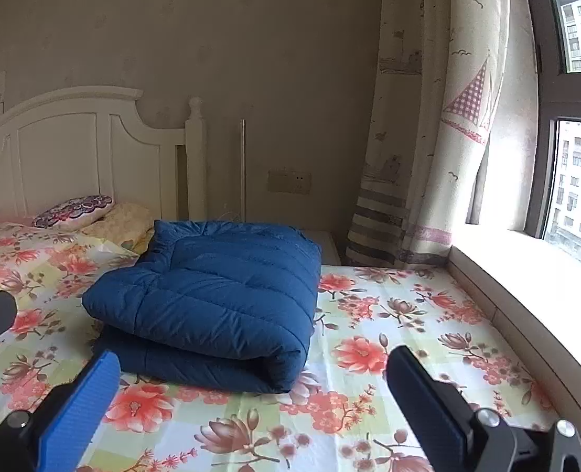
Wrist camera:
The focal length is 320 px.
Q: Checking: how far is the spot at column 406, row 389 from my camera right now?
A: around 94 millimetres
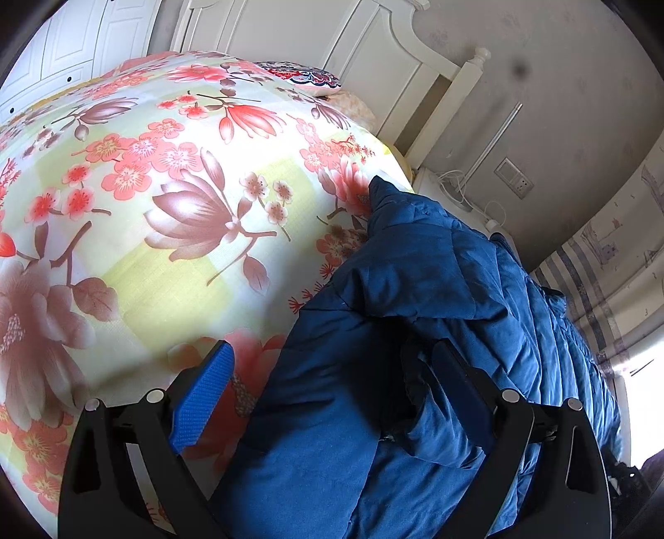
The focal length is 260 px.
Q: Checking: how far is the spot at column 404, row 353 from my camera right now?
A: around 114 millimetres
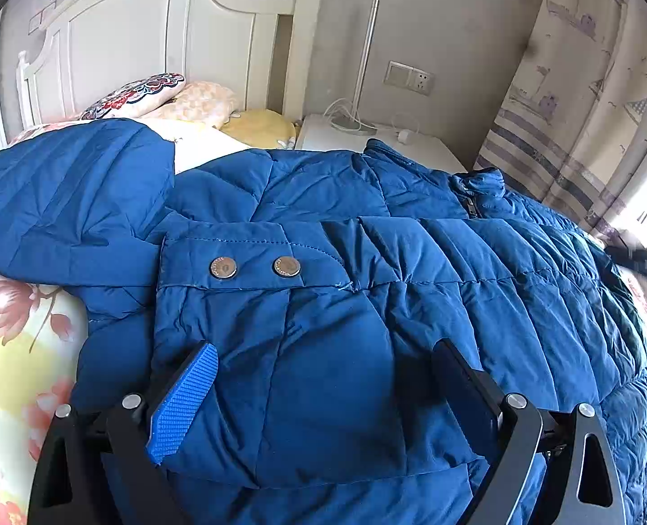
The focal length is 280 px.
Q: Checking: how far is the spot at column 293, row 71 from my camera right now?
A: around 734 millimetres
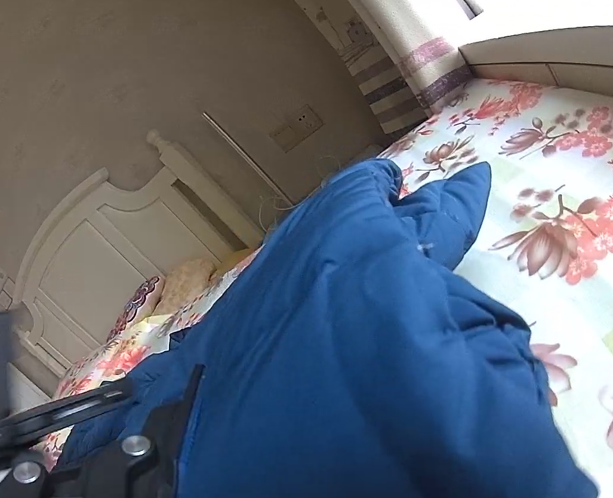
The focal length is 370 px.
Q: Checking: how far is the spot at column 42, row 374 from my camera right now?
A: around 1805 millimetres
